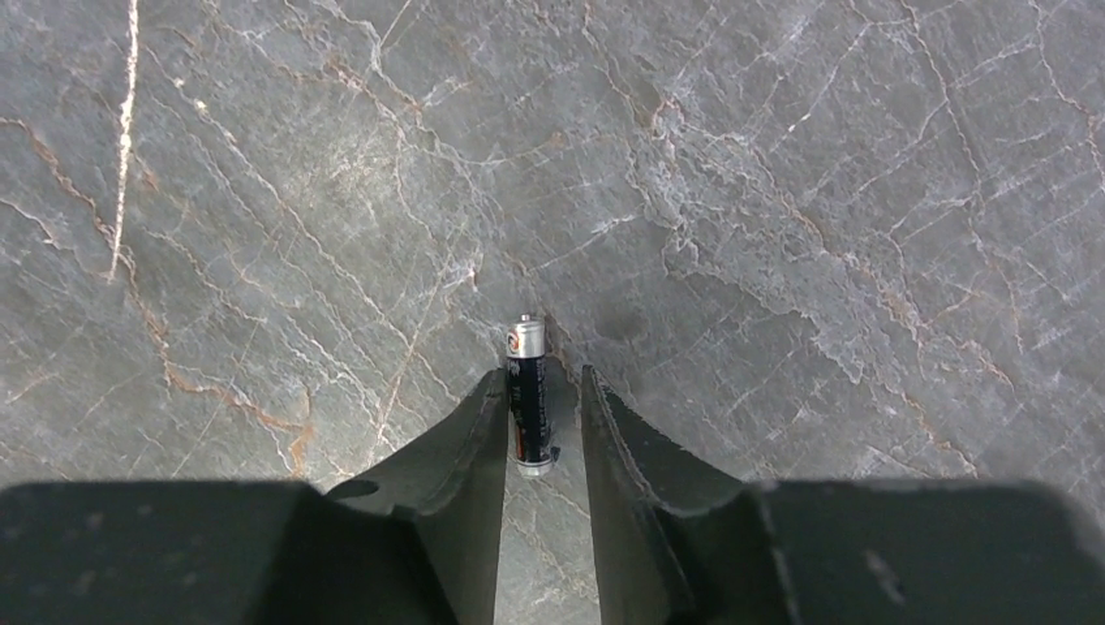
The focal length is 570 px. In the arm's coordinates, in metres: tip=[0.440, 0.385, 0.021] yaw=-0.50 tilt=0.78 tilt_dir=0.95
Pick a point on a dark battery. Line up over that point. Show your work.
Dark battery: at (527, 331)
Where the gripper would land: (543, 377)
Gap right in the image ≈ -0.004 m
Gap up in the image ≈ 0.012 m
Image right, in the arm's axes = (cos(yaw), sin(yaw)) = (cos(-0.50), sin(-0.50)) = (0.878, -0.479)
Image up, in the arm's axes = (-sin(yaw), cos(yaw)) = (0.479, 0.878)
Move = gap right × image right + gap up × image up = -0.004 × (0.878, -0.479) + 0.012 × (0.479, 0.878) = (0.002, 0.012) m
Target = tip + move = (0.440, 0.385) + (0.002, 0.012) = (0.442, 0.397) m
Distance to move = √(0.002² + 0.012²) = 0.012 m
Lined up before moving (within 0.02 m)? 0.012 < 0.02, so yes
